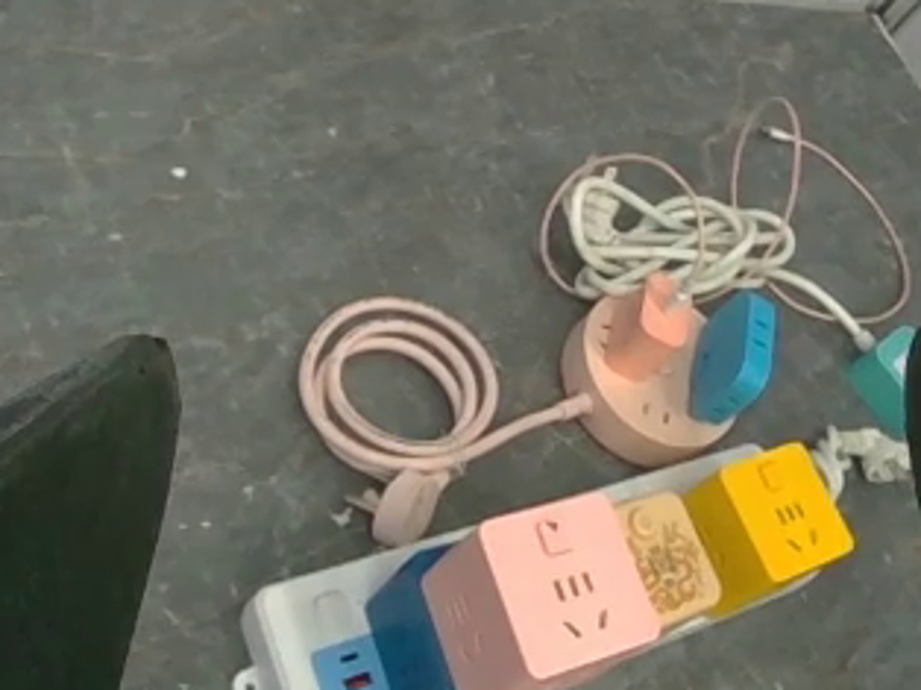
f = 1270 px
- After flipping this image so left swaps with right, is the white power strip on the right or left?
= right
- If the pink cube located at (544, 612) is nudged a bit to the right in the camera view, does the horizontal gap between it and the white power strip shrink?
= no
